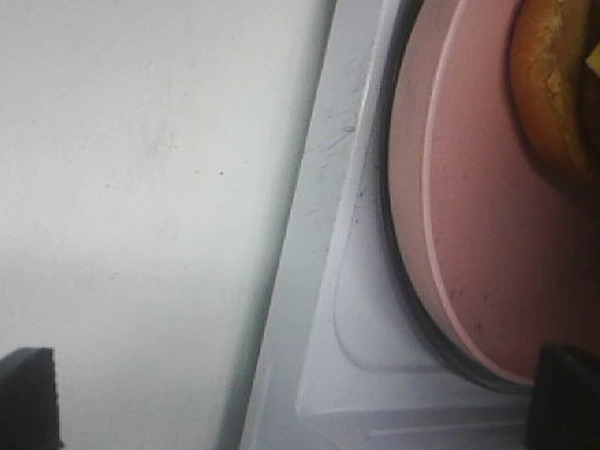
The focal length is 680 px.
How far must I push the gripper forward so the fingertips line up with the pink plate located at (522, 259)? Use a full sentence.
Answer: The approach depth from the fingertips to the pink plate located at (522, 259) is about 0.177 m.
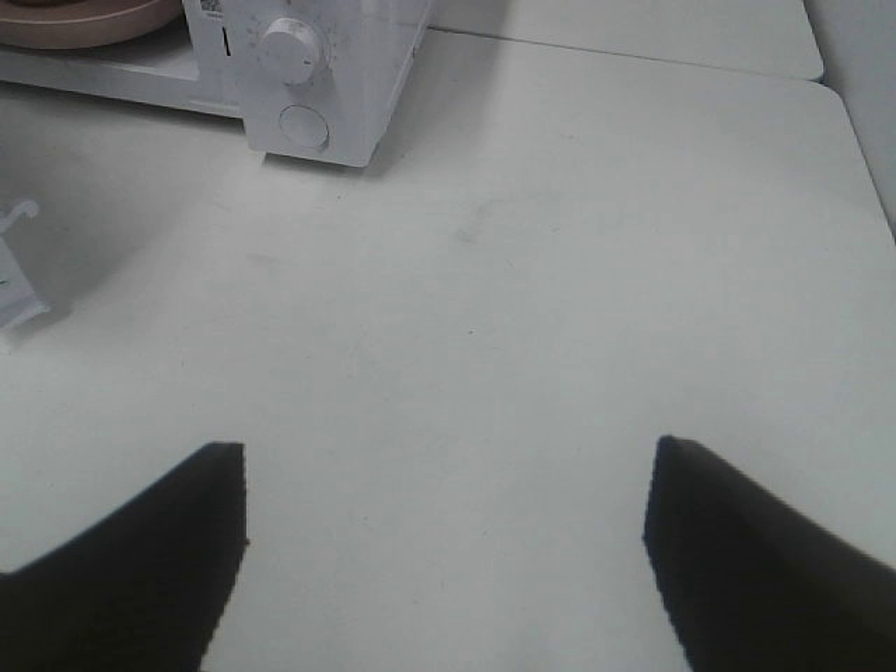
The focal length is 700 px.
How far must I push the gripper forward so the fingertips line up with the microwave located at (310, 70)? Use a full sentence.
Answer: The approach depth from the fingertips to the microwave located at (310, 70) is about 0.378 m.
